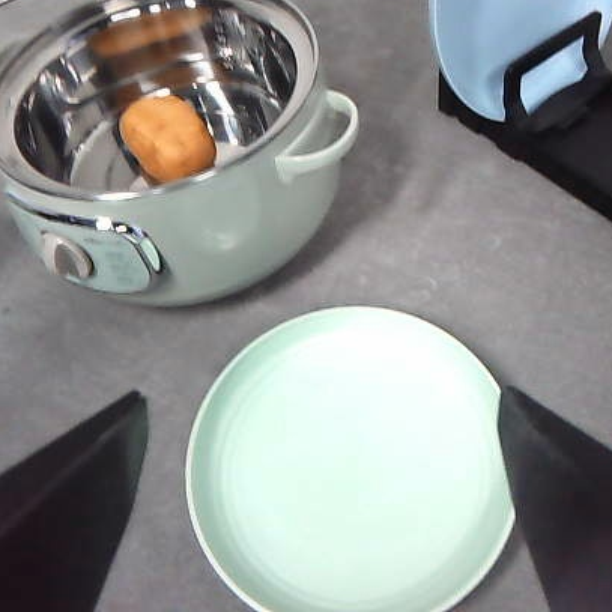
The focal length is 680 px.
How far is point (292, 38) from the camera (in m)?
0.497
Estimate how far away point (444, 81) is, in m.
0.596
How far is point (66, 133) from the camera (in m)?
0.544
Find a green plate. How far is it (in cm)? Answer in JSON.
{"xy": [348, 490], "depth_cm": 41.0}
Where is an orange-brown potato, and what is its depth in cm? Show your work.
Location: (164, 131)
Endpoints: (136, 158), (198, 117)
Size in pixels = √((198 − 136)² + (158 − 117)²) = 74 px
Physical size ≈ 5.7 cm
Distance = focal length × physical size / size in pixels = 680 × 5.7 / 74 = 52.4 cm
